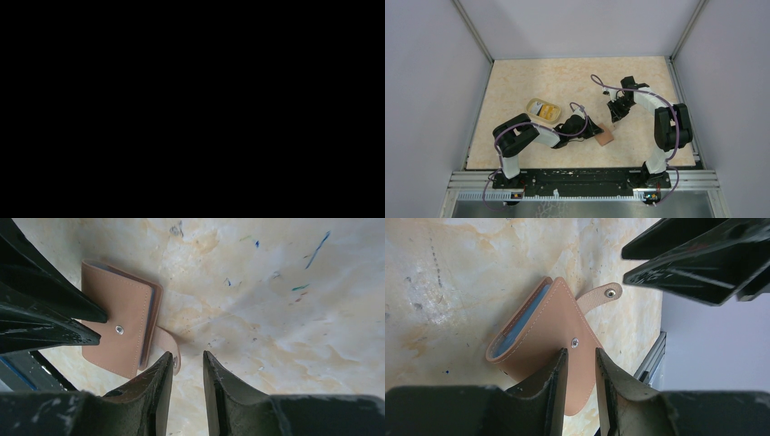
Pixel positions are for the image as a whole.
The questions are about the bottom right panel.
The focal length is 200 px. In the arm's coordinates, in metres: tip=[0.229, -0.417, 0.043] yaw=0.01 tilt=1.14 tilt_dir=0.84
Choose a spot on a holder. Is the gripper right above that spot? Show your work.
Holder: pixel (553, 327)
Where the gripper would land: (549, 346)
Gap right in the image ≈ -0.019 m (measured in the arm's xy plane; from this camera angle, the point appears right of the landing spot)
Gap up in the image ≈ 0.020 m
Image right, in the arm's axes = (cos(yaw), sin(yaw)) = (cos(0.01), sin(0.01)) = (1.000, 0.010)
Image up, in the arm's axes = (-sin(yaw), cos(yaw)) = (-0.010, 1.000)
Move = gap right * image right + gap up * image up = -0.019 * (1.000, 0.010) + 0.020 * (-0.010, 1.000) = (-0.019, 0.020) m
New position = tip + move = (0.229, -0.417) + (-0.019, 0.020) = (0.210, -0.397) m
Length of the move = sqrt((-0.019)^2 + 0.020^2) = 0.028 m
Lined up (within 0.02 m)? 0.028 >= 0.02, so no
